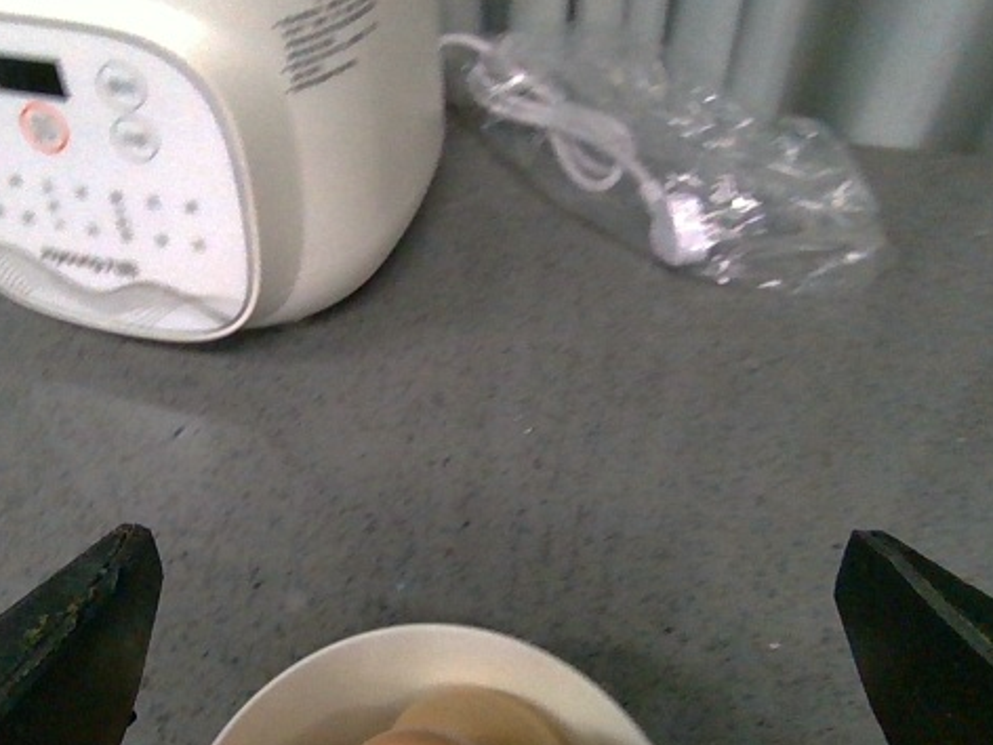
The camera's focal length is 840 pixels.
<question>jaws left of the white bowl at (339, 695)?</question>
<answer>No</answer>
<question>Would the fingertips end up short of the white bowl at (339, 695) if the gripper moved forward exactly 0.04 metres?</question>
<answer>Yes</answer>
<question>Which vertical direction in the image should the gripper move in to line up with the white bowl at (339, 695)?</question>
<answer>Down</answer>
